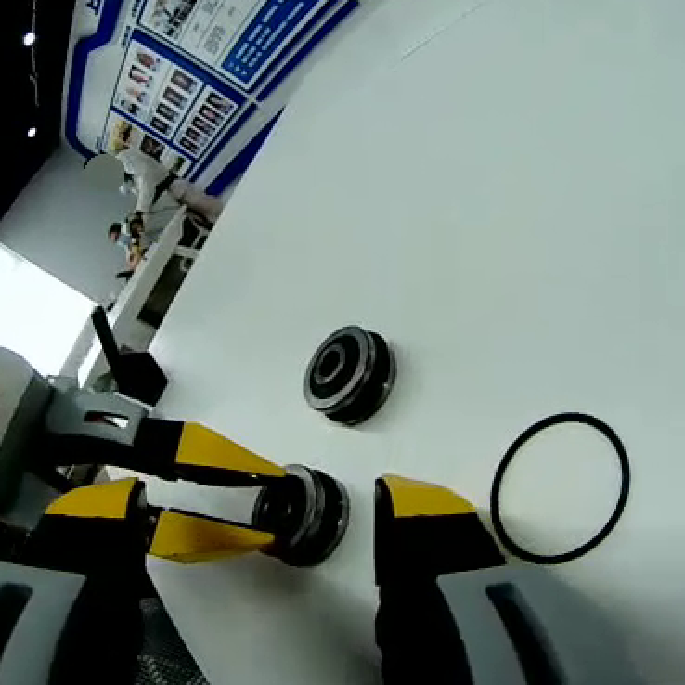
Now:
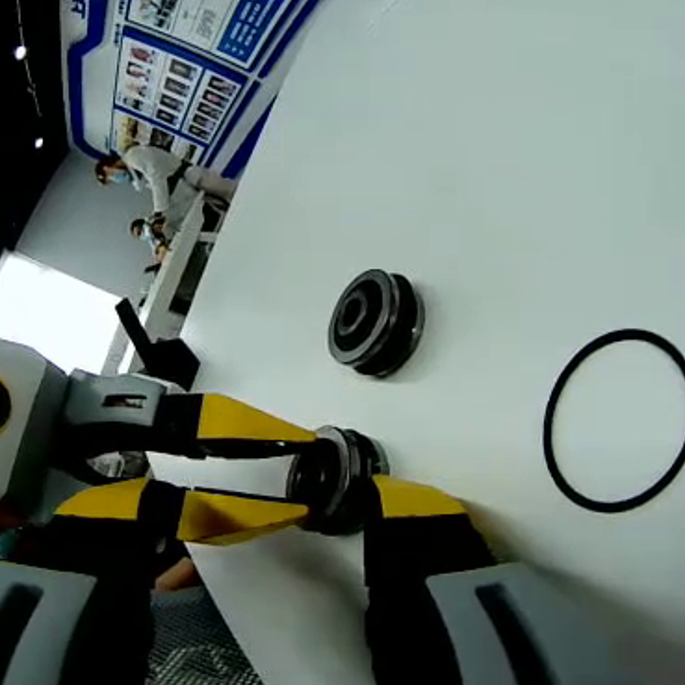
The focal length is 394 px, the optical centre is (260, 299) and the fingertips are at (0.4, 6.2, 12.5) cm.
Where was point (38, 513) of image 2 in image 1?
[9, 513]
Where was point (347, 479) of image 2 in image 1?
[312, 514]
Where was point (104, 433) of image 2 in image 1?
[83, 445]
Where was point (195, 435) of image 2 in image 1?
[173, 459]
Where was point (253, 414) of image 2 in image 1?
[228, 446]
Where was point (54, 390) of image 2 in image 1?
[37, 399]
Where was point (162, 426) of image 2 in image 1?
[141, 446]
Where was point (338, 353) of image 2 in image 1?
[312, 399]
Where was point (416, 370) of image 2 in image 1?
[383, 422]
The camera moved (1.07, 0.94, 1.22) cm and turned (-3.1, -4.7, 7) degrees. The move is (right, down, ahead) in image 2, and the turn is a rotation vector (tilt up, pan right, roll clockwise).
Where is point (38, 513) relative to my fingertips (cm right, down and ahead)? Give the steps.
Match in image 1: (9, 513)
Lens distortion: too large to triangulate
Depth by eye: about 14.7 cm
Right of the camera: about -10.7 cm
Down from the camera: about 10.3 cm
Offset = (right, down, depth) - fingertips = (-10.7, 10.3, 14.7) - (0.4, 6.2, 12.5) = (-11.1, 4.1, 2.2) cm
If I closed now, would that point be between the fingertips? no
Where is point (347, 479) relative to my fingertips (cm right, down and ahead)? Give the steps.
Match in image 1: (312, 514)
Lens distortion: too large to triangulate
Depth by eye: about 11.7 cm
Right of the camera: about 2.8 cm
Down from the camera: about 5.9 cm
Offset = (right, down, depth) - fingertips = (2.8, 5.9, 11.7) - (0.4, 6.2, 12.5) = (2.4, -0.3, -0.8) cm
If I closed now, would that point be between the fingertips? maybe
